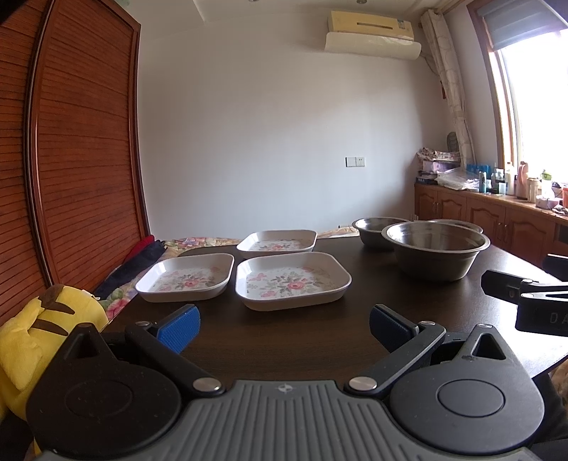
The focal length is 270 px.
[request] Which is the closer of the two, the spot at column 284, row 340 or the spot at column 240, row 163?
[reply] The spot at column 284, row 340.
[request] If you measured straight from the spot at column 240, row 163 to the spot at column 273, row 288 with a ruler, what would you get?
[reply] 1957 millimeters.
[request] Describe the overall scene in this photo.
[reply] A dark table in a bright room holds white floral trays and shiny metal bowls, with black gripper jaws in the foreground. A large brown slatted wooden panel stands on the left beside a yellow plush-looking item. On the right, wooden cabinets topped with bottles and other items sit beneath a bright window.
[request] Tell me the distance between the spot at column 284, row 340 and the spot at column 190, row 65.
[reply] 2483 millimeters.
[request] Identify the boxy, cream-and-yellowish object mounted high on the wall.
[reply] It is a wall-mounted air conditioner.
